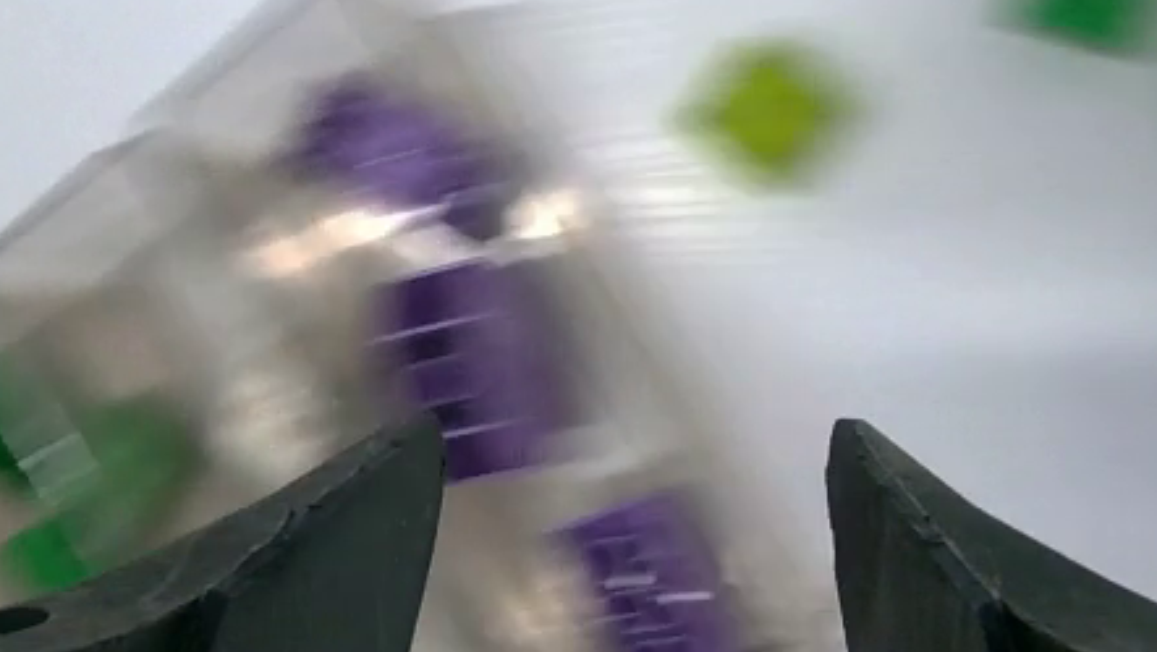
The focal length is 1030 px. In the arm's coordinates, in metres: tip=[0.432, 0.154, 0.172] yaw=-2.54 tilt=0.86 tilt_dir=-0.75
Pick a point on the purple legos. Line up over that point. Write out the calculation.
Purple legos: pixel (477, 346)
Going straight down, the gripper lands at: (788, 354)
Gap right in the image ≈ -0.087 m
Gap up in the image ≈ 0.003 m
Image right, in the arm's axes = (cos(yaw), sin(yaw)) = (cos(-2.54), sin(-2.54)) = (-0.824, -0.566)
Image up, in the arm's axes = (-sin(yaw), cos(yaw)) = (0.566, -0.824)
Move = gap right × image right + gap up × image up = -0.087 × (-0.824, -0.566) + 0.003 × (0.566, -0.824) = (0.073, 0.047) m
Target = tip + move = (0.432, 0.154) + (0.073, 0.047) = (0.505, 0.201) m
Length of the move = √(0.073² + 0.047²) = 0.087 m
Already lined up (within 0.02 m)? 0.087 ≥ 0.02, so no
